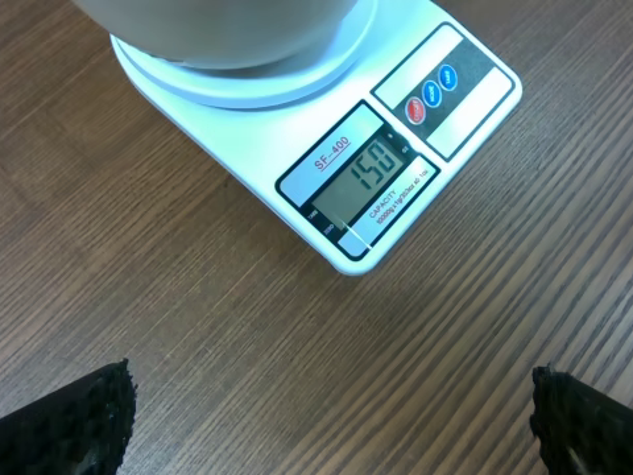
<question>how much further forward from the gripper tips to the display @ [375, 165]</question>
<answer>14 centimetres</answer>
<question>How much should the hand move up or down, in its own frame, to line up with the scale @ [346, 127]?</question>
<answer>up: 3 centimetres</answer>
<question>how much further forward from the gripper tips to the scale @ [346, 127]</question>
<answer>15 centimetres</answer>
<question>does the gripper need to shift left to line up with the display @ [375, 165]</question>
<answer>nope</answer>
